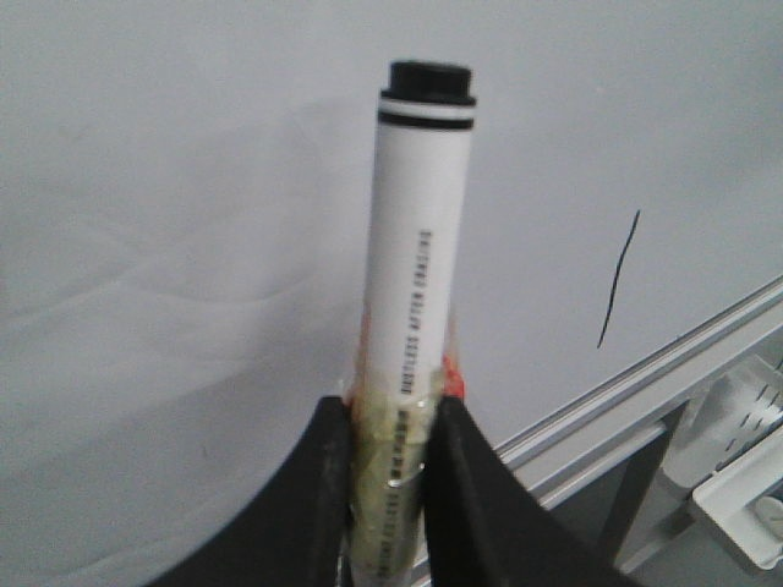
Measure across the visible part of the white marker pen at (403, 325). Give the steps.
True span ≈ 1.4 cm
Opposite edges: (363, 321), (445, 330)
Span in the image = √((445 - 363)² + (330 - 321)²) = 82 px
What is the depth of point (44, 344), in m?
0.12
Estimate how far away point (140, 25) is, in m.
0.10
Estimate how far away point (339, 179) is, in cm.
13.5
